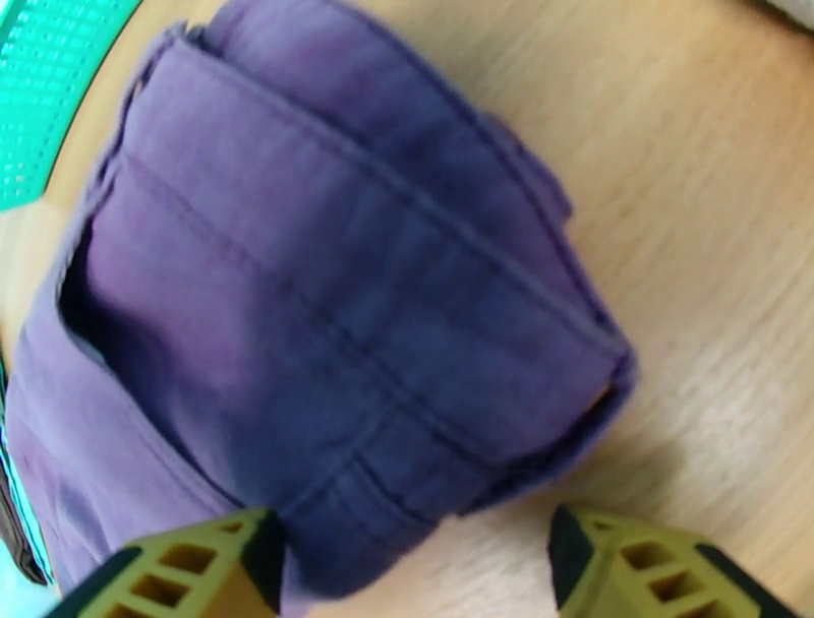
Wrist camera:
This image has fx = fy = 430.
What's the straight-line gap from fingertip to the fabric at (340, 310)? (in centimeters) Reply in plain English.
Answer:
From the fingertips, the distance to the fabric at (340, 310) comes to 5.4 centimeters.
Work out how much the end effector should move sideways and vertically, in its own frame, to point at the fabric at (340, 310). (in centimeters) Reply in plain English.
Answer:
The alignment correction needed for the fabric at (340, 310) in gripper coordinates is 1.7 centimeters to the left and 4.9 centimeters up.
